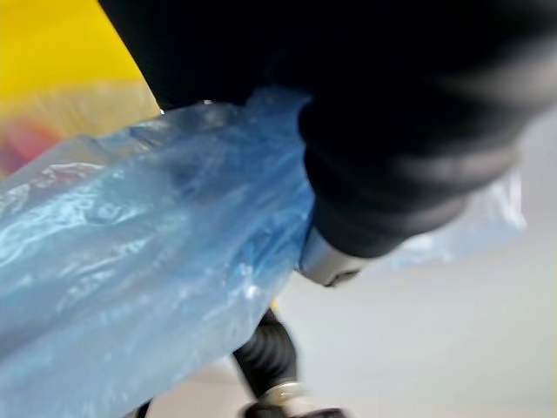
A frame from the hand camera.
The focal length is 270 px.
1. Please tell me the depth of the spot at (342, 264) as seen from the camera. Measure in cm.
10.7 cm
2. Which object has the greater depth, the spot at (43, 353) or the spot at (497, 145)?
the spot at (43, 353)
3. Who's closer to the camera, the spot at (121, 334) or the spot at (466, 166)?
the spot at (466, 166)
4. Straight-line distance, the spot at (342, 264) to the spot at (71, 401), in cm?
10.6 cm
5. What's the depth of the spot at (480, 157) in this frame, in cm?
6.5 cm
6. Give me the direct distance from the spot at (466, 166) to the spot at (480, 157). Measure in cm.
0.4 cm
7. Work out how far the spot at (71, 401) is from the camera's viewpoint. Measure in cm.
9.2 cm
